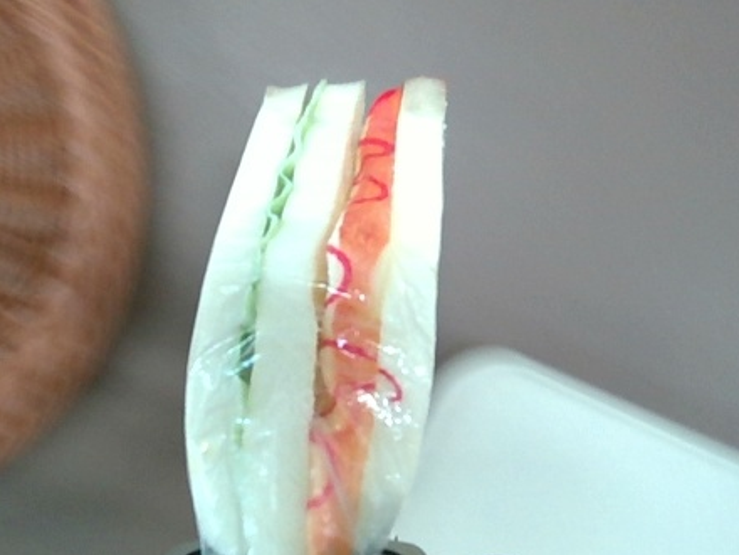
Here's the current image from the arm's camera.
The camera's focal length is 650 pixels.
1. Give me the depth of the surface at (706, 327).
Depth: 343 millimeters.
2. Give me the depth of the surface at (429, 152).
Depth: 139 millimeters.
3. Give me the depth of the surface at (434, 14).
Depth: 307 millimeters.
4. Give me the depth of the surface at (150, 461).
Depth: 318 millimeters.
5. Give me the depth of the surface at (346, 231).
Depth: 127 millimeters.
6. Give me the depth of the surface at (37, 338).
Depth: 276 millimeters.
